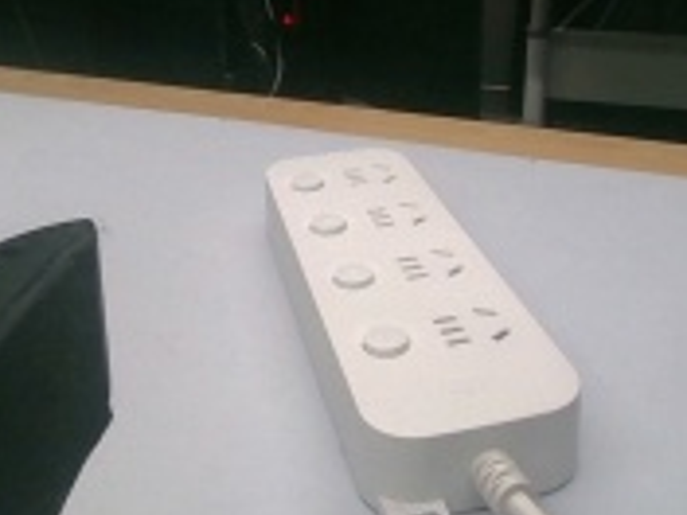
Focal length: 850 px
the power strip @ 411,317 distance from viewpoint:
29 cm.
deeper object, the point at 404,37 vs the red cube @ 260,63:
Can't see any red cube.
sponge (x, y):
Can't see any sponge.
